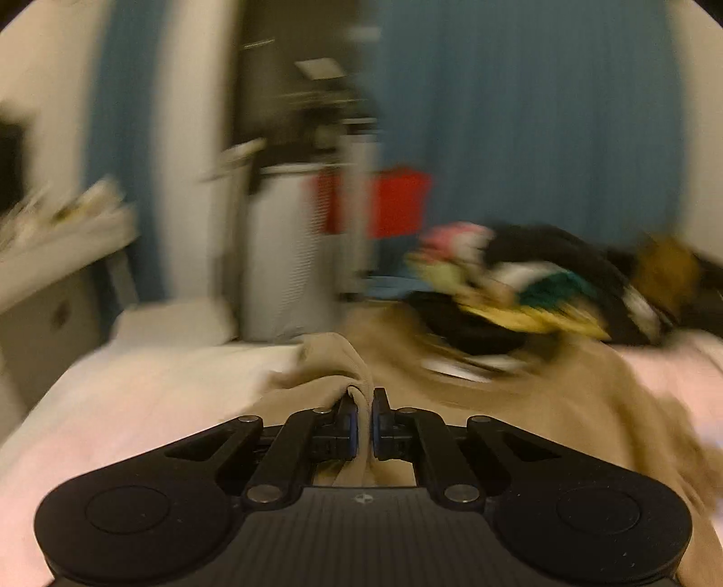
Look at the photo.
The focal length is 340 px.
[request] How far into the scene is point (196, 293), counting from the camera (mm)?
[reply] 1416 millimetres
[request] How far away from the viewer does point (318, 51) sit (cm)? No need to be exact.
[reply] 108 centimetres
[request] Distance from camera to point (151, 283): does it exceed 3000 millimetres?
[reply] No
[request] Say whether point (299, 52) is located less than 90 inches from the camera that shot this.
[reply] Yes
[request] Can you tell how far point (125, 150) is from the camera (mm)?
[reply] 1031 millimetres
